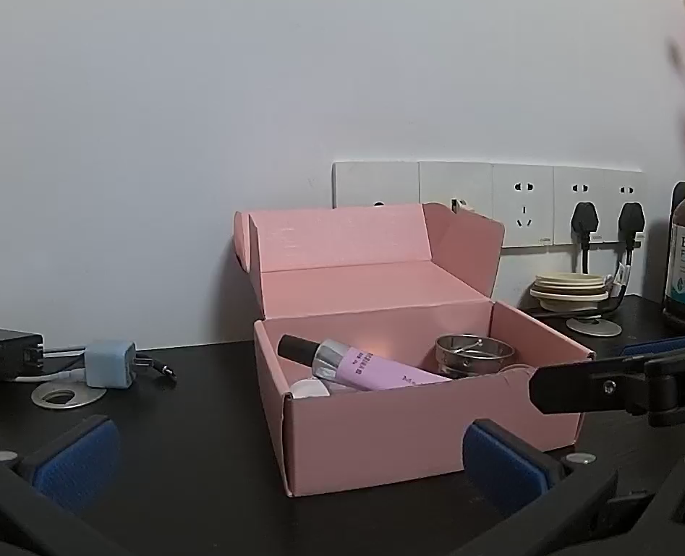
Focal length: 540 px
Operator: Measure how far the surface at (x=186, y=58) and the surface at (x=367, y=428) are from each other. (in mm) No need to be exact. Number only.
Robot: 367
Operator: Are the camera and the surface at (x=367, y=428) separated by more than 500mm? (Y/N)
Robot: N
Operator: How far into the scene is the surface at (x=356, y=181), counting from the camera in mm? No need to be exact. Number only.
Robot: 510
